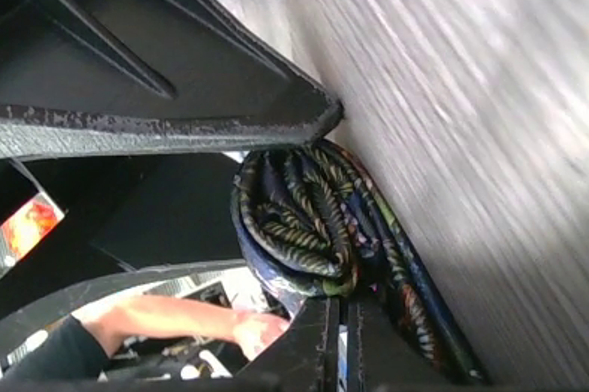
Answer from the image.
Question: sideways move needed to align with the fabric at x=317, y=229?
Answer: 0.006 m to the left

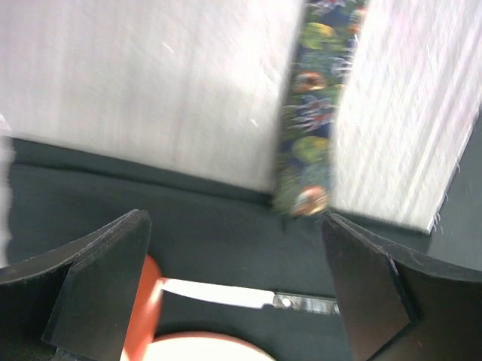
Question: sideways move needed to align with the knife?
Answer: 0.017 m to the left

